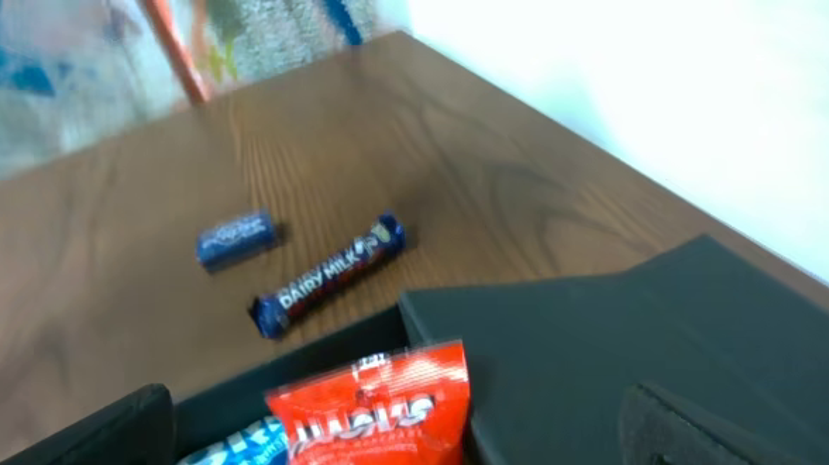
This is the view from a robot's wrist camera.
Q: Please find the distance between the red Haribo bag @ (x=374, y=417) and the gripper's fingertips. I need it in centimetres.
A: 12.0 centimetres
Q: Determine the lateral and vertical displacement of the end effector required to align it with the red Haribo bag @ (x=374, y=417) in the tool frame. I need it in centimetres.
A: Left by 0.8 centimetres, down by 8.4 centimetres
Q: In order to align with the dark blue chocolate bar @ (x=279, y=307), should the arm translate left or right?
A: Left
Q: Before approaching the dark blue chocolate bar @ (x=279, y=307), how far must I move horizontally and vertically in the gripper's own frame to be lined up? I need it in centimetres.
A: Left by 8.8 centimetres, down by 11.8 centimetres
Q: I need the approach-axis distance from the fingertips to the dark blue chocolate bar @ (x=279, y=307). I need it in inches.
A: 9.3 inches
